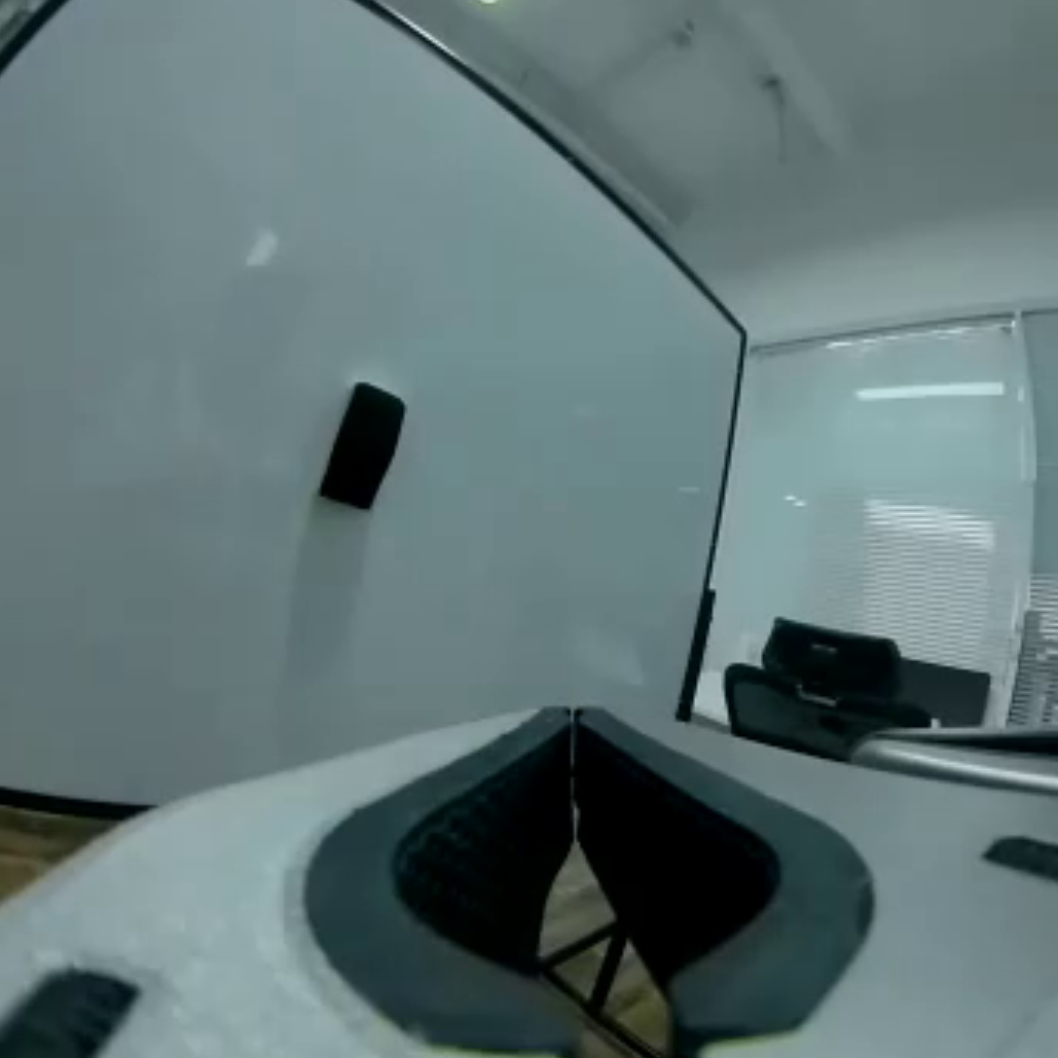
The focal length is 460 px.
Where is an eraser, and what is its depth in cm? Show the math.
Location: (365, 442)
Edge pixels: (345, 503), (383, 389)
Size in pixels = √((383 − 345)² + (503 − 389)²) = 120 px
Real size ≈ 10.8 cm
Distance from the camera = focal length × real size / size in pixels = 460 × 10.8 / 120 = 41.4 cm
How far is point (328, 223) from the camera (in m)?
0.38
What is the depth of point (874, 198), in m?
1.83
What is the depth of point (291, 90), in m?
0.33
